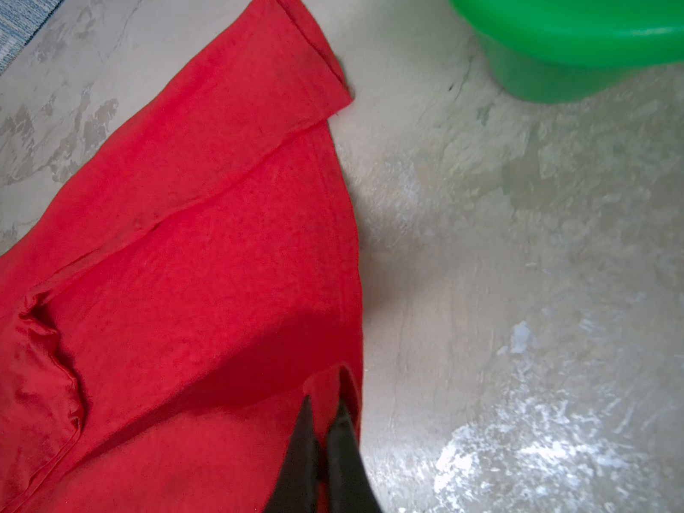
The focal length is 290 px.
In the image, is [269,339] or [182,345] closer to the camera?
[269,339]

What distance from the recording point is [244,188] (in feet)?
0.72

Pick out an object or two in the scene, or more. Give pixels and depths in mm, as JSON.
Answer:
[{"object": "green basket", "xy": [589, 39], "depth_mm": 81}, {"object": "red t-shirt", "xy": [181, 266], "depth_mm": 234}]

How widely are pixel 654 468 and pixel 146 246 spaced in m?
0.35

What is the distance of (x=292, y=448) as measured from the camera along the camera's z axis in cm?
7.1

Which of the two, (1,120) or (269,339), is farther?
(1,120)

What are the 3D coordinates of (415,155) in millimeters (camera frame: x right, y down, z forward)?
(45, -59, 185)

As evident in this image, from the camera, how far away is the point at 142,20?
11.08 inches

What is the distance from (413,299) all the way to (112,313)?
27.5 centimetres

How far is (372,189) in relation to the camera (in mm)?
192

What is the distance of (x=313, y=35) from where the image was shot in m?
0.21

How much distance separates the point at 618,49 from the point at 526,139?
0.302 ft

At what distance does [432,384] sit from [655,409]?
96 mm

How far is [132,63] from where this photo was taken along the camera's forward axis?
0.28 meters

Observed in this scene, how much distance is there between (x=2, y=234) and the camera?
0.34m

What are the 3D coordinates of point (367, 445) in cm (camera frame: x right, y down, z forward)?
(1.5, 10.9, 18.0)

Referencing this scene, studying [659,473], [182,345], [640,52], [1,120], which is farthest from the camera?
[1,120]

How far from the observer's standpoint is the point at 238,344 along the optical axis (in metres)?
0.21
